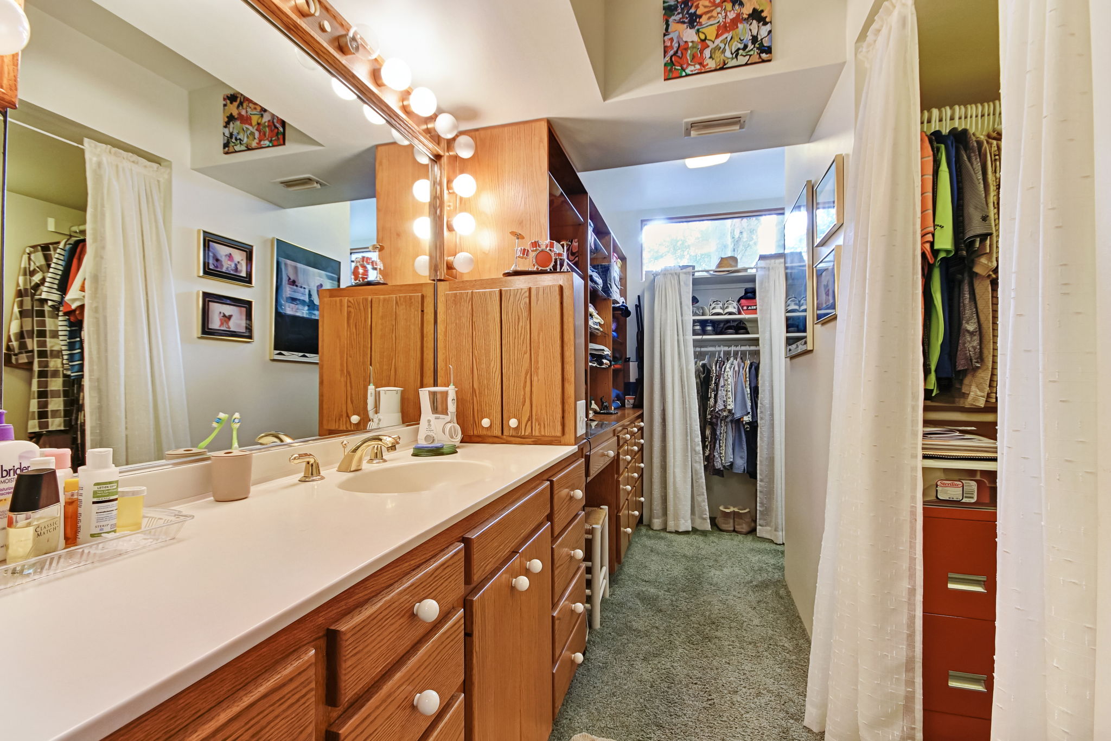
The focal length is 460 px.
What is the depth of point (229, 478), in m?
0.981
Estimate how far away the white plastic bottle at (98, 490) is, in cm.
71.9
